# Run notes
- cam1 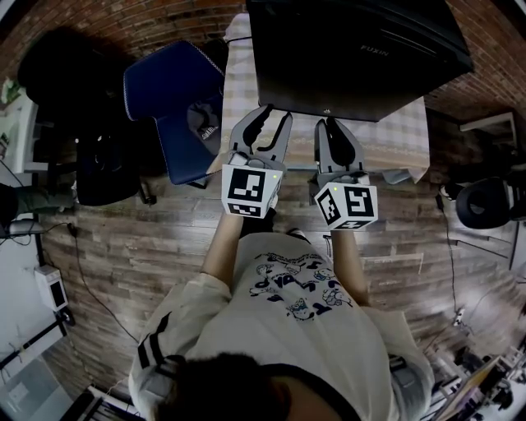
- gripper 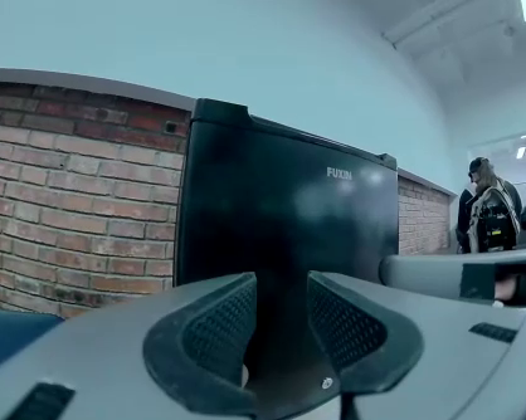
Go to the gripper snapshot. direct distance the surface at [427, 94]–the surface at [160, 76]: 2565 mm
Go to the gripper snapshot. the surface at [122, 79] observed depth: 401 mm
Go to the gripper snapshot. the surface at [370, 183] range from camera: 305 mm
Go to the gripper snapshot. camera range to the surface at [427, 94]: 1455 mm
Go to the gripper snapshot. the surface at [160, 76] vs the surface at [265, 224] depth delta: 221 mm
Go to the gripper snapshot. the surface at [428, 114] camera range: 1394 mm
